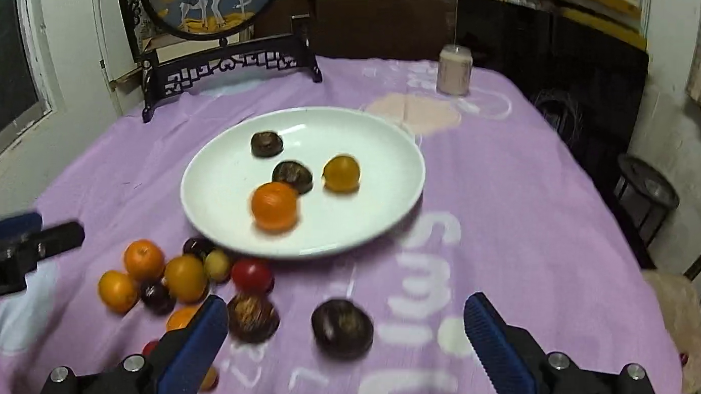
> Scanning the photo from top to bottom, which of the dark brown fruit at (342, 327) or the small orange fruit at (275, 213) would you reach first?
The small orange fruit.
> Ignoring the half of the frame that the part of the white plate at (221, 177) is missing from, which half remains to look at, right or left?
Left.
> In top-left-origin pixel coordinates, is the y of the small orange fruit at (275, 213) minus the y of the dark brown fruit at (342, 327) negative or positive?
Negative.
